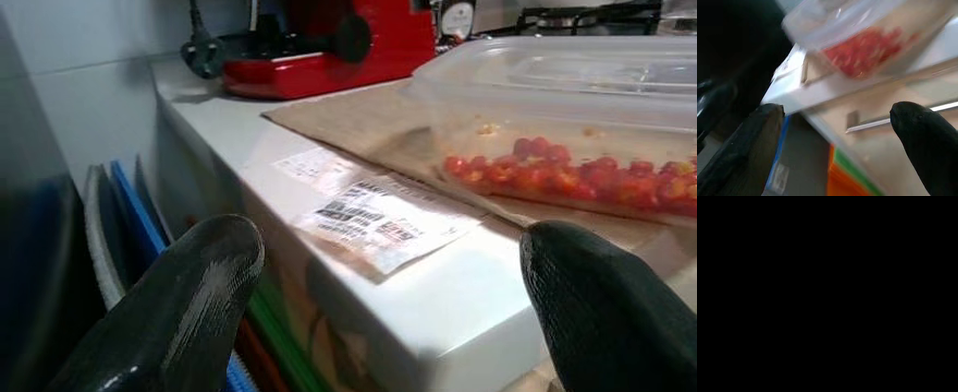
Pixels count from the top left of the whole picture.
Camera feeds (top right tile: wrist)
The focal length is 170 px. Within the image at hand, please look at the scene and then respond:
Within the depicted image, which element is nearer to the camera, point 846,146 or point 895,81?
point 895,81

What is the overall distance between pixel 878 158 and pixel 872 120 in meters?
0.118

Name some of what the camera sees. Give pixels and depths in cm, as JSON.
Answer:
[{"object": "container", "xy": [859, 44], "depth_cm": 14.0}]

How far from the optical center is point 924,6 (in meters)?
0.134

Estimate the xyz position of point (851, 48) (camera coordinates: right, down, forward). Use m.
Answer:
(0.021, -0.040, 0.142)

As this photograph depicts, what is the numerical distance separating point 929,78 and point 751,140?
0.177 metres

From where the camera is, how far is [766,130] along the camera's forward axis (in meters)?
0.071

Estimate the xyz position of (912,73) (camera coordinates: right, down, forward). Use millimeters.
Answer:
(82, -20, 157)

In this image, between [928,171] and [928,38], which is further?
[928,38]

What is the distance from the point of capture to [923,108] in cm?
8.1

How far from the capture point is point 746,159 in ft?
0.186

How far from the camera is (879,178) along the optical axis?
0.353 metres

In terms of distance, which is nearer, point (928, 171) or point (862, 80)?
point (928, 171)

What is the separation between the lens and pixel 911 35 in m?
0.137

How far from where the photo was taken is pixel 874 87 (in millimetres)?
178

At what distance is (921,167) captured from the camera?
7.2cm

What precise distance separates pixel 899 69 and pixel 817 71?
81mm
